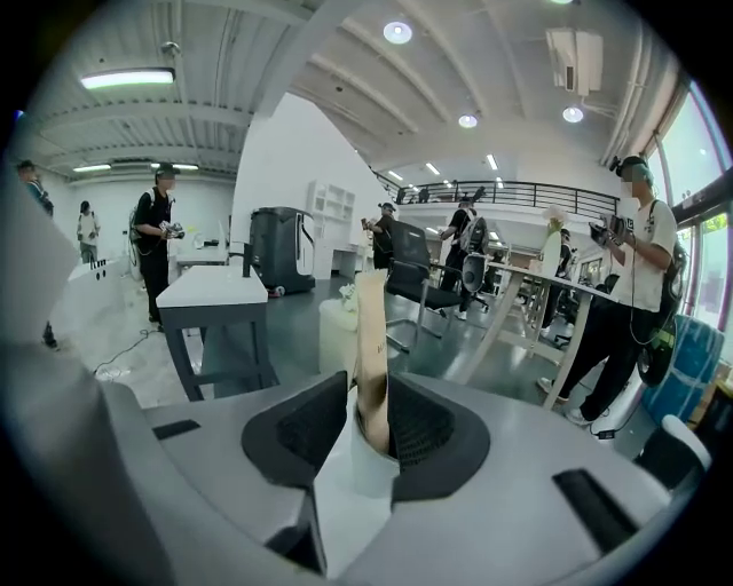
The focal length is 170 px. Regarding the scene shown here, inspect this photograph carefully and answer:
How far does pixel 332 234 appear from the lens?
3.47 m

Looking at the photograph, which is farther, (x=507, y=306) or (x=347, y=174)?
(x=347, y=174)

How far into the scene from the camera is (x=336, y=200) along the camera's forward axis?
10.774 ft

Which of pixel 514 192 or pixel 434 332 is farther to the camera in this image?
pixel 514 192

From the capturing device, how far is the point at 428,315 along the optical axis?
2.21 m

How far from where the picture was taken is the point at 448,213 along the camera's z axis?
5339 mm

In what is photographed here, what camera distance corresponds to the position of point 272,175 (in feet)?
6.88

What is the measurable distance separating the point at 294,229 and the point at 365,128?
6.73 metres

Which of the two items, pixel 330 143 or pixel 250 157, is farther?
pixel 330 143

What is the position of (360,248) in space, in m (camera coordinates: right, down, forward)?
(-0.119, -0.900, 3.779)

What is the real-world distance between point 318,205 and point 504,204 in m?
4.99

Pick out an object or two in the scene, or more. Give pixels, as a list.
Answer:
- white cup (357, 474)
- tan toothbrush handle (370, 333)

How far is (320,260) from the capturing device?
122.04 inches

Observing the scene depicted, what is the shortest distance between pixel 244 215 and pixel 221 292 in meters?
2.00

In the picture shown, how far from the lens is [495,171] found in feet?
16.14

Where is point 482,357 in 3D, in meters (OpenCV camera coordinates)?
(0.619, 0.362, 0.777)

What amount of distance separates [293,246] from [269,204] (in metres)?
0.95

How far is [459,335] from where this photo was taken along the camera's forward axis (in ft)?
5.44
